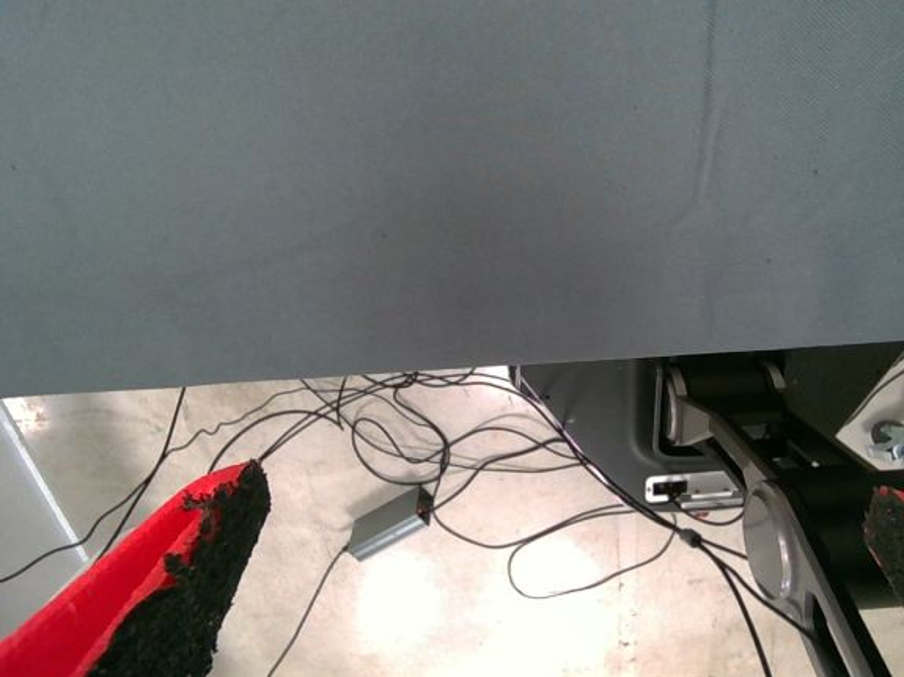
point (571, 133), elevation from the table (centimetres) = 0
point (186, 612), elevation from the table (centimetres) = 19
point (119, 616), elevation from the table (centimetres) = 19
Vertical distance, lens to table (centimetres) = 24
